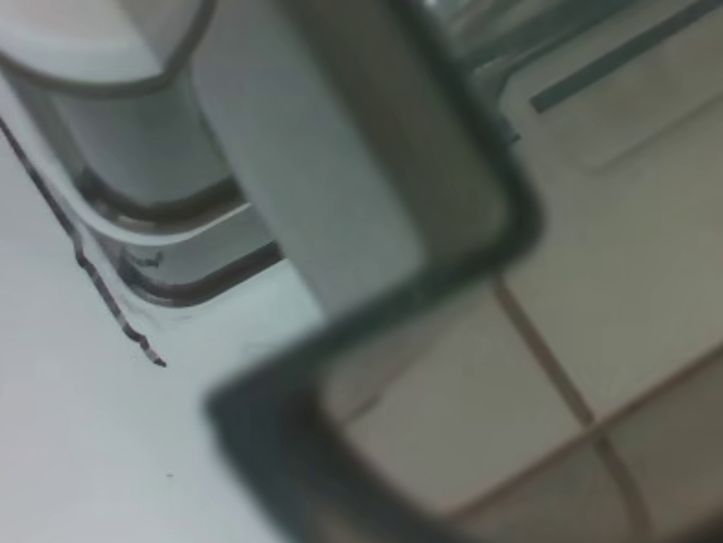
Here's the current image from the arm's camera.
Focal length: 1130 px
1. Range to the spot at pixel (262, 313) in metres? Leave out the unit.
0.332
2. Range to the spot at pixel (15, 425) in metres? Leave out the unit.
0.336
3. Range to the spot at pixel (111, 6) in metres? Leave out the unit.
0.133
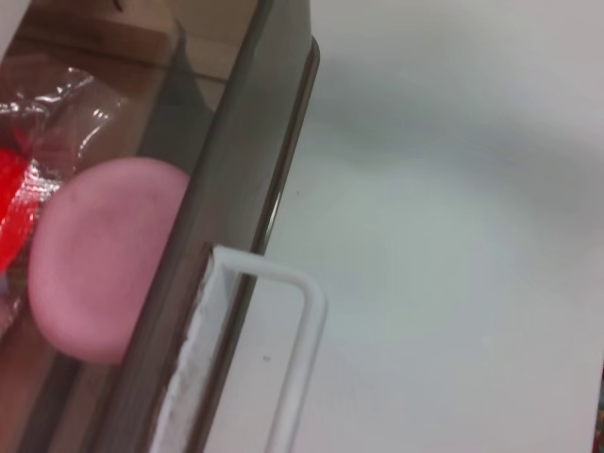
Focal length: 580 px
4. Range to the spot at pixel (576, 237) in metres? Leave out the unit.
0.406
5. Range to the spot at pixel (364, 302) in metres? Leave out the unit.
0.406
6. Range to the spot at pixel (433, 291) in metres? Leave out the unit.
0.405
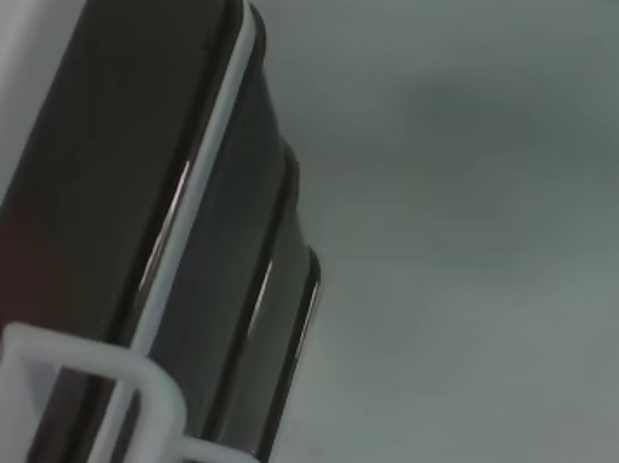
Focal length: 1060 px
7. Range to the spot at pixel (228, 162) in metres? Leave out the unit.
0.288
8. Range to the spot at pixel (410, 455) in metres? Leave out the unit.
0.414
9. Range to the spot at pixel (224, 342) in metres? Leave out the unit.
0.321
